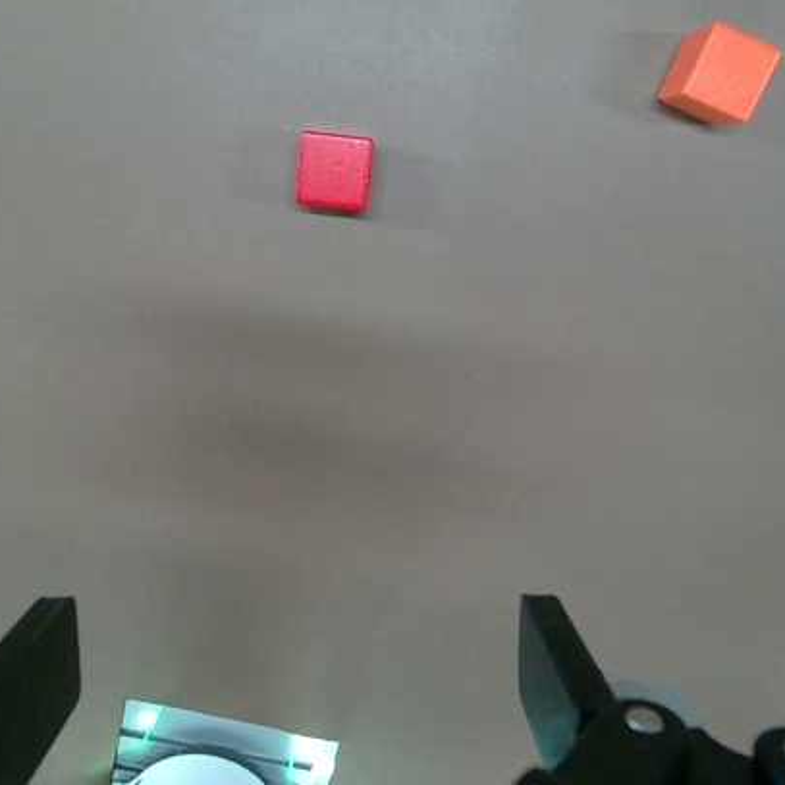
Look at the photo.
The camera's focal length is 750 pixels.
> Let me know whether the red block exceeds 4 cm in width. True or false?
true
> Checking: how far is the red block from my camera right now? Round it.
Its depth is about 51 cm.
